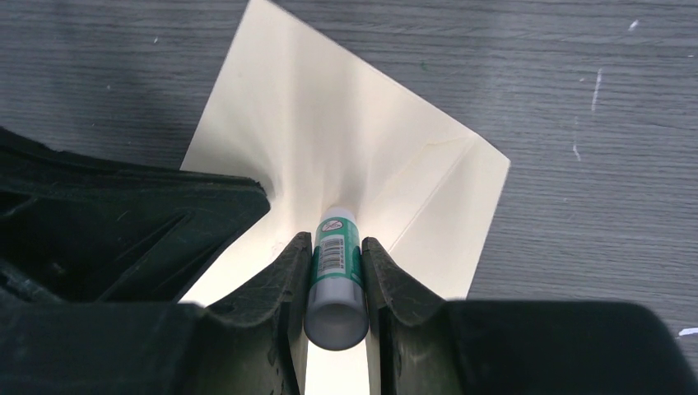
(1) Please tell me the depth of the spot at pixel (401, 225) as seen from the camera. Reply in plain English.
Solution: Its depth is about 17.5 cm.
(2) Give the depth of the spot at pixel (489, 95) relative to the camera. Reply in plain English.
Solution: Estimated at 14.8 cm.
(3) how far away is the spot at pixel (215, 293) from the camera in this shot
Reply in plain English.
Solution: Looks like 20.1 cm.
(4) What distance is the spot at pixel (421, 353) from the camera at? Reply in plain English.
Solution: Roughly 5.0 cm.
(5) How much distance separates the camera from the spot at pixel (522, 98)? Reply in plain English.
Solution: That's 14.8 cm.
(6) What depth would a depth sensor at the camera report for the spot at pixel (117, 110)? Reply in plain English.
Solution: Roughly 16.4 cm.
(7) How distant is the spot at pixel (401, 225) from the spot at pixel (489, 95)? Reply in plain English.
Solution: Approximately 7.0 cm.
